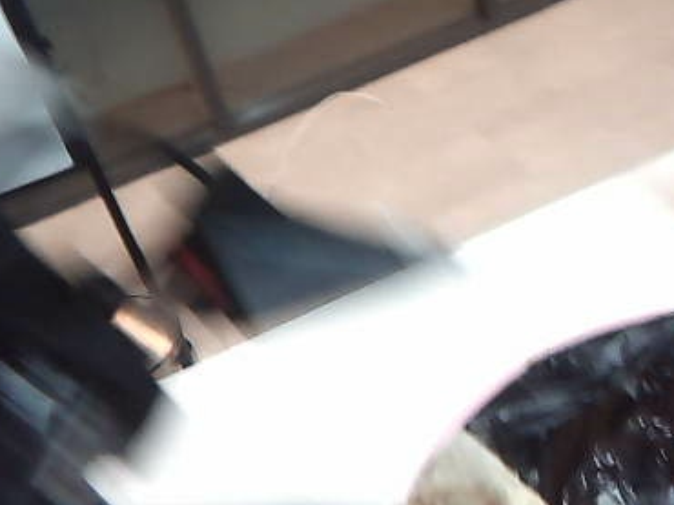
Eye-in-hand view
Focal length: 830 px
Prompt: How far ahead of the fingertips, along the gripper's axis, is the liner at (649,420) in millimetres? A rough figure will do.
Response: 166

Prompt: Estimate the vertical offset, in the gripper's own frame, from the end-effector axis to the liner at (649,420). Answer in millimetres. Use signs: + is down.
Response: 180

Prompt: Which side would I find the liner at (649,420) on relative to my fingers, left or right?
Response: right

